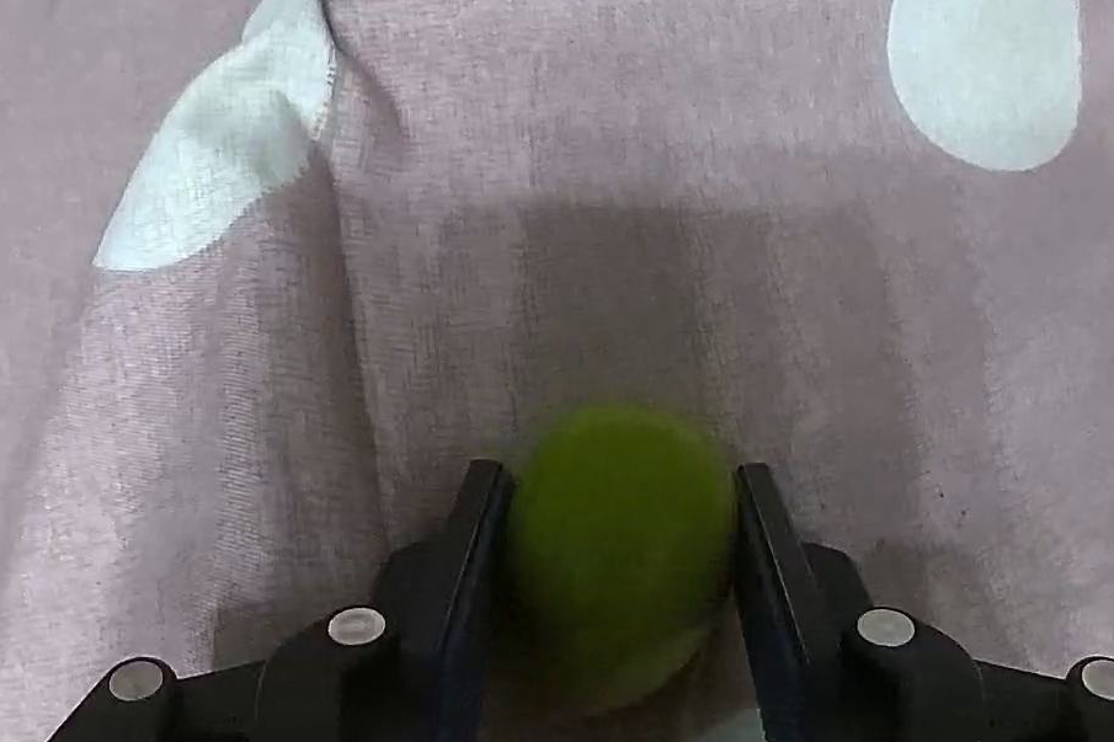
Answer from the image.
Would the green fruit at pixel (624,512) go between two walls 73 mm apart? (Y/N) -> Y
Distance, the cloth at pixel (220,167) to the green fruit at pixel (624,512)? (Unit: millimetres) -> From the cloth at pixel (220,167) to the green fruit at pixel (624,512) it is 91 mm.
